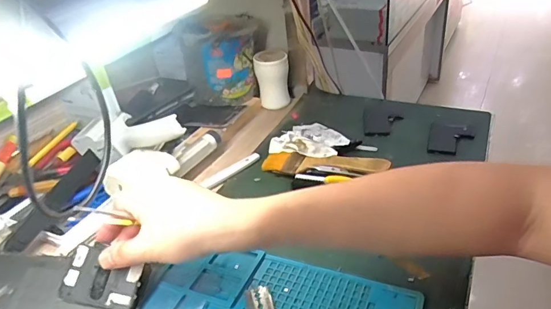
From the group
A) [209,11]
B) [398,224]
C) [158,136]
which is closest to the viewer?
[398,224]

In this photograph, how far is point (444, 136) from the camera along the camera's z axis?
1.806 feet

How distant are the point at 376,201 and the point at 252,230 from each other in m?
0.097

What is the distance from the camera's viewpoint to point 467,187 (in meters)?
0.297

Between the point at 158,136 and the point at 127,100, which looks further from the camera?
the point at 127,100

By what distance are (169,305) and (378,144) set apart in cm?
33.1

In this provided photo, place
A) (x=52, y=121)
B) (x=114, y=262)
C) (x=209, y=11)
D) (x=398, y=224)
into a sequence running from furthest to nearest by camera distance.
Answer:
(x=209, y=11) > (x=52, y=121) > (x=114, y=262) > (x=398, y=224)

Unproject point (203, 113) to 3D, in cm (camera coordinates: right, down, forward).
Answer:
(-10.9, -6.3, 66.9)

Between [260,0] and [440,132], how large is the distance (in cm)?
37.0

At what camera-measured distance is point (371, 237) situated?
1.043 feet

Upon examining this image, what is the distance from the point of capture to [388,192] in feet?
0.997

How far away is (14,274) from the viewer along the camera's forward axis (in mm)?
406

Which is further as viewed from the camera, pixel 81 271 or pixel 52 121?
pixel 52 121

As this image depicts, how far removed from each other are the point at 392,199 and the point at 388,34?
3.397 feet

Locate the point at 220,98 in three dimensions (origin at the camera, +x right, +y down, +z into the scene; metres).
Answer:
(-0.082, -0.086, 0.658)

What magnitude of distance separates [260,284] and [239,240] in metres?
0.092

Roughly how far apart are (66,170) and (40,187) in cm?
3.5

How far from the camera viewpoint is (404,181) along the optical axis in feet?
1.000

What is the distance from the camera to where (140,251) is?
0.345 metres

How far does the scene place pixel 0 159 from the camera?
569 mm

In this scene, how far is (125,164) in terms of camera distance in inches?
20.63

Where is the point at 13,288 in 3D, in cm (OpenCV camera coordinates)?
(-23.0, 11.9, 39.6)

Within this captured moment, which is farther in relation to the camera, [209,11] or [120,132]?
[209,11]
